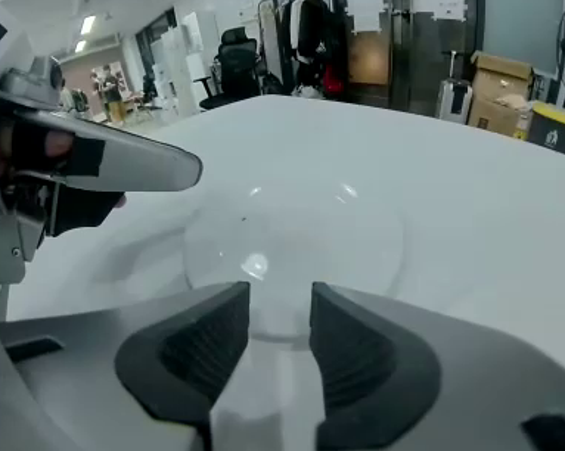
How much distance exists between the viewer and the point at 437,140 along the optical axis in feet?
0.855

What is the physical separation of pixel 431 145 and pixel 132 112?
656.2cm

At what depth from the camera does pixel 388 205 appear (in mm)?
194

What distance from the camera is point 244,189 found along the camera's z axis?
241 mm

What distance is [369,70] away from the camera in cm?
218.2

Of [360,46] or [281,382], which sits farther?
[360,46]

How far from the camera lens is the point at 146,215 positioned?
0.225 meters

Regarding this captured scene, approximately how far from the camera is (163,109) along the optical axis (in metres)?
4.558

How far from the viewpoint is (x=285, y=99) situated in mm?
490

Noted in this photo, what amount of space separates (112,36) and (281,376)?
22.526ft

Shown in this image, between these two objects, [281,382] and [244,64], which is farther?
[244,64]

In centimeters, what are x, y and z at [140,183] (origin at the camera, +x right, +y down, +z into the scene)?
(-8.7, -2.3, 12.2)

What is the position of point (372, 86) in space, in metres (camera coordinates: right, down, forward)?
(1.147, -1.699, 2.302)

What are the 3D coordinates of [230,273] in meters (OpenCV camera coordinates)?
(-0.038, 0.037, 0.168)

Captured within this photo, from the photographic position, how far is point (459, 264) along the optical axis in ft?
0.459

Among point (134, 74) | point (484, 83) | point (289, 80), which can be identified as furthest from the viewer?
point (134, 74)

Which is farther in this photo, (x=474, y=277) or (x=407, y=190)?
(x=407, y=190)

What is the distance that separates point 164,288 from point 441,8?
9.633 feet

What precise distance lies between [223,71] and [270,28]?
115.7 centimetres

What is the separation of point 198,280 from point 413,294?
151 mm

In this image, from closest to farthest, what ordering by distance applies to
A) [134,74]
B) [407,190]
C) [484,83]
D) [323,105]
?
[407,190] < [323,105] < [484,83] < [134,74]

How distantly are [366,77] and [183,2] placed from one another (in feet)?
12.210

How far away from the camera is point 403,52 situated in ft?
5.925
